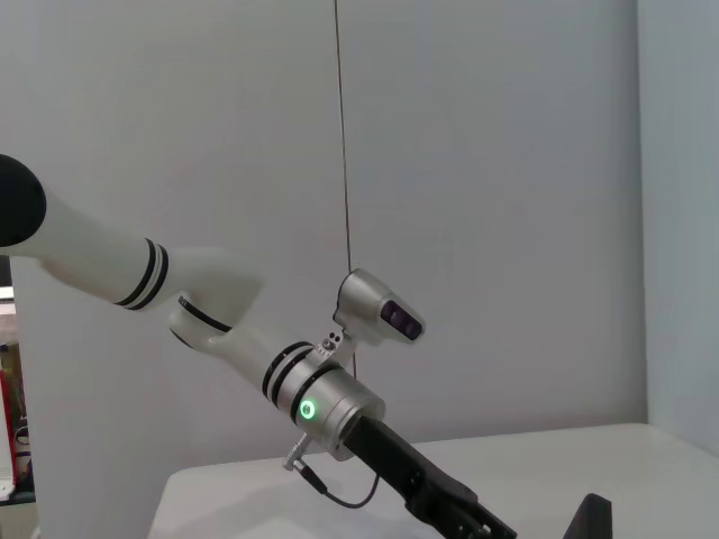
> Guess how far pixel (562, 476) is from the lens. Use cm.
~74.8 centimeters.
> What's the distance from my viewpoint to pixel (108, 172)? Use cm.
~78.6 centimeters.
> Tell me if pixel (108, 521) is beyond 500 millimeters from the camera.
Yep.
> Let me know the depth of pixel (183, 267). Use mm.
~536 millimeters.
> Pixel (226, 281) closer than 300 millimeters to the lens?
Nope.
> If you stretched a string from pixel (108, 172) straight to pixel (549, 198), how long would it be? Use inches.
~20.8 inches.
